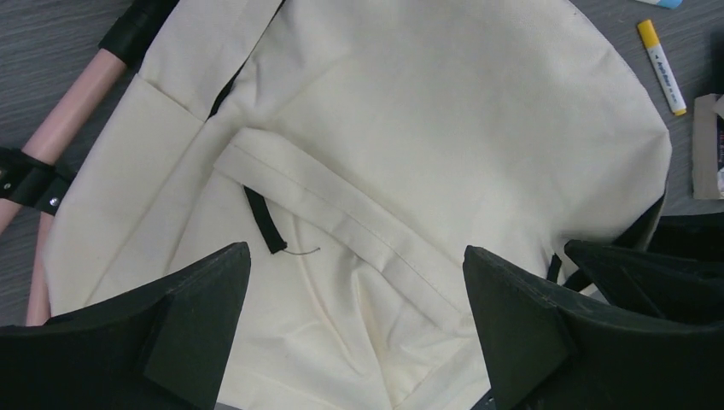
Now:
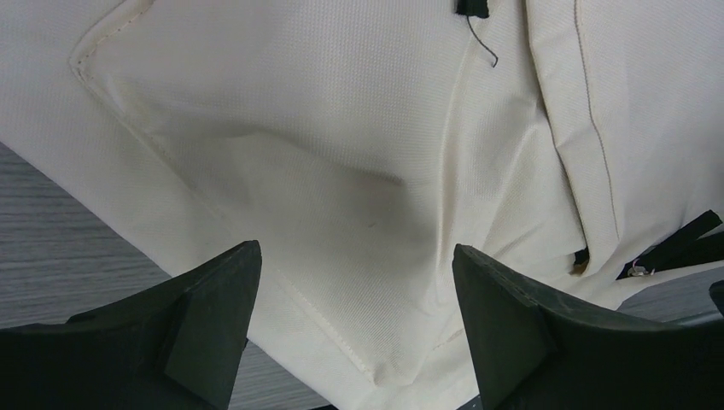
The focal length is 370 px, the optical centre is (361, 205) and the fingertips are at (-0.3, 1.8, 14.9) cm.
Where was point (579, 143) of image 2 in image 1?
[393, 267]
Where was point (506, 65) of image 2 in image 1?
[327, 244]
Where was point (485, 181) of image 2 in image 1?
[345, 306]
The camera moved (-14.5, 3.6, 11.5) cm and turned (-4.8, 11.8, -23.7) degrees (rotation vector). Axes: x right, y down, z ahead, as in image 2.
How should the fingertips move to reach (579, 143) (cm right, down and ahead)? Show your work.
Match in image 1: (393, 267)
Lens distortion: small
Corrected for the turn = (393, 267) rotated by (4.8, -11.8, 23.7) degrees = (297, 229)
Disparity in x = 297 - 579 = -282 px
Pixels from centre = 297 - 361 = -64 px
Depth = (focal length * move right - pixels from centre * move ahead) / disparity = (370 * (-14.5) - (-64) * 11.5) / (-282) = (-5365 - (-736)) / (-282) = -4629 / (-282) = 16.4 cm
Right of the camera = (x - centre x) * depth / focal length = (579 - 361) * 16.4 / 370 = 9.7 cm
Down from the camera = (y - centre y) * depth / focal length = (143 - 205) * 16.4 / 370 = -2.7 cm
Offset = (right, down, depth) - fingertips = (9.7, -2.7, 16.4) - (-0.3, 1.8, 14.9) = (10.0, -4.5, 1.5) cm
Is that point where the fingertips would close? no
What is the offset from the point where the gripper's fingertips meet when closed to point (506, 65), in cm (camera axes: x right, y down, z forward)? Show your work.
Match in image 1: (327, 244)
Lens distortion: small
Corrected for the turn = (327, 244) rotated by (4.8, -11.8, 23.7) degrees = (243, 181)
Disparity in x = 243 - 506 = -263 px
Pixels from centre = 243 - 361 = -118 px
Depth = (focal length * move right - pixels from centre * move ahead) / disparity = (370 * (-14.5) - (-118) * 11.5) / (-263) = (-5365 - (-1357)) / (-263) = -4008 / (-263) = 15.2 cm
Right of the camera = (x - centre x) * depth / focal length = (506 - 361) * 15.2 / 370 = 6.0 cm
Down from the camera = (y - centre y) * depth / focal length = (65 - 205) * 15.2 / 370 = -5.8 cm
Offset = (right, down, depth) - fingertips = (6.0, -5.8, 15.2) - (-0.3, 1.8, 14.9) = (6.3, -7.6, 0.3) cm
Is that point where the fingertips would close? no
